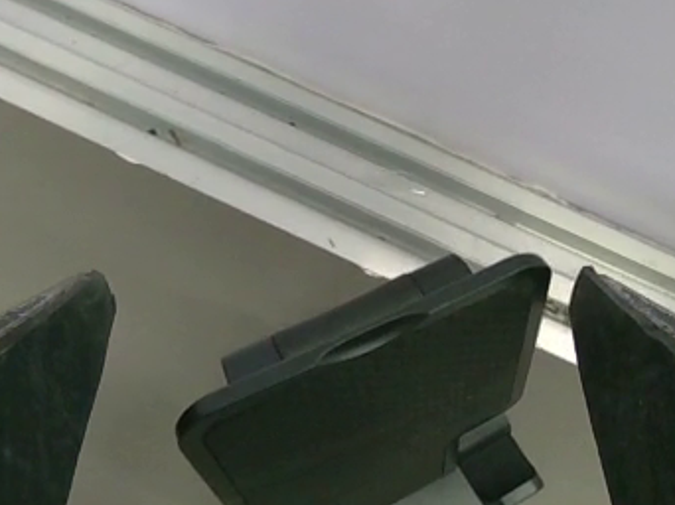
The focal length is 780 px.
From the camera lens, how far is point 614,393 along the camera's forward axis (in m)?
0.128

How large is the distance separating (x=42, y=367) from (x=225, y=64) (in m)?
0.209

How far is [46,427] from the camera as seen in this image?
12.3 centimetres

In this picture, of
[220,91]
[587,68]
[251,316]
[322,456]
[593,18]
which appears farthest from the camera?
[220,91]

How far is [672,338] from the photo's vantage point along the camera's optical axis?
11.0 centimetres

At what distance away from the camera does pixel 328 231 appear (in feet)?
0.910

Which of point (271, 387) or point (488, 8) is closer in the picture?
point (271, 387)

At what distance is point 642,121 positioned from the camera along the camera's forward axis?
244 millimetres

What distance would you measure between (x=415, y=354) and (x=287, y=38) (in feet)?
0.622

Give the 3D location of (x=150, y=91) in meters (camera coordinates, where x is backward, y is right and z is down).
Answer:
(-0.292, -0.071, -0.061)

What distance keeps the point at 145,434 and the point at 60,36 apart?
155 millimetres

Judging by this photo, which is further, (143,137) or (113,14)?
(113,14)

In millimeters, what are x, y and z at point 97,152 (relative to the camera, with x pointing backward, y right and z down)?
(-281, -87, -36)

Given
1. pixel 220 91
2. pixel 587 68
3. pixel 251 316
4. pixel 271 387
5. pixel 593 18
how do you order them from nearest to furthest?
pixel 271 387 < pixel 593 18 < pixel 587 68 < pixel 251 316 < pixel 220 91

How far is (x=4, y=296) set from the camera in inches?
10.48

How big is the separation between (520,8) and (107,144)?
15.4cm

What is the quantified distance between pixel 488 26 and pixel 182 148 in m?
0.123

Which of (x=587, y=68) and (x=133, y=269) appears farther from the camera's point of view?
(x=133, y=269)

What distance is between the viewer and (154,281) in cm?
27.0

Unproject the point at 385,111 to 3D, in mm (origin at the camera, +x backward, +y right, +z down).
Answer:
(-308, 19, -57)

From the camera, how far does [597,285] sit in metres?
0.138

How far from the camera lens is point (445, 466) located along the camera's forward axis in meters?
0.201
